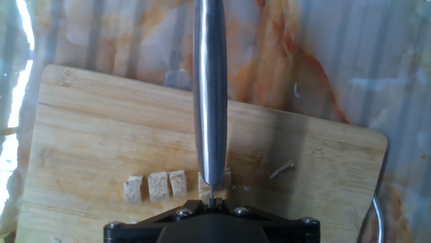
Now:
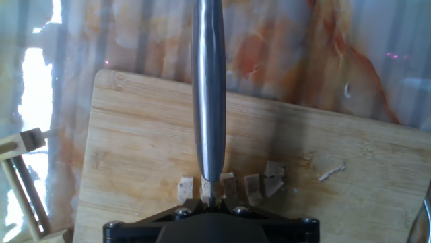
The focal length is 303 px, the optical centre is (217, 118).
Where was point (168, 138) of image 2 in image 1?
[117, 135]
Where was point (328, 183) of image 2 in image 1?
[279, 181]
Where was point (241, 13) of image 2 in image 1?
[193, 13]
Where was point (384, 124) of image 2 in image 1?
[331, 123]
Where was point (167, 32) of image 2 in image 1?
[119, 29]
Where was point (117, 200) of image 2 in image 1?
[63, 200]
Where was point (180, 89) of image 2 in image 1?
[131, 86]
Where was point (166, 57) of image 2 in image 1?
[117, 54]
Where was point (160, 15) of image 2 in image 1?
[112, 13]
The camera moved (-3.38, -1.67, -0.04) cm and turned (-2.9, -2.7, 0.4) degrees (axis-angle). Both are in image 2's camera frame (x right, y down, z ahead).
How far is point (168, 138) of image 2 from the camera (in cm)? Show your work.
In image 1: (117, 135)
Lens distortion: small
With the camera's turn undone = (117, 135) rotated by (2.9, 2.7, -0.4) degrees = (133, 120)
Disparity in x = 133 - 168 = -35 px
Pixels from centre = 133 - 217 = -84 px
Depth = (focal length * move right - pixels from centre * move ahead) / disparity = (303 * (-3.38) - (-84) * (-0.04)) / (-35) = (-1024.14 - 3.36) / (-35) = -1027.5 / (-35) = 29.4 cm
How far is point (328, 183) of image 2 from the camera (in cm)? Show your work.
In image 1: (279, 181)
Lens distortion: small
With the camera's turn undone = (279, 181) rotated by (2.9, 2.7, -0.4) degrees = (294, 165)
Disparity in x = 294 - 328 = -34 px
Pixels from centre = 294 - 217 = 77 px
Depth = (focal length * move right - pixels from centre * move ahead) / disparity = (303 * (-3.38) - 77 * (-0.04)) / (-34) = (-1024.14 - (-3.08)) / (-34) = -1021.06 / (-34) = 30.0 cm
